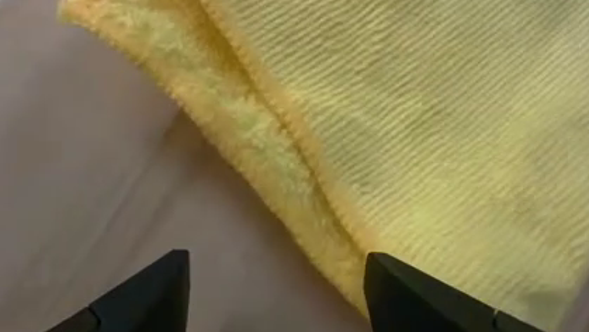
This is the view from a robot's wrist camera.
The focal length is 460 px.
Compare the depth of the spot at (249,217) and the spot at (120,289). Which is farther? -> The spot at (249,217), by depth.
Tell me which of the spot at (579,82) and the spot at (343,255) is more distant from the lens. -> My answer is the spot at (579,82).
Let me check the distance from the spot at (579,82) to the spot at (249,217). In cm, please. -> Estimated: 12.0cm.
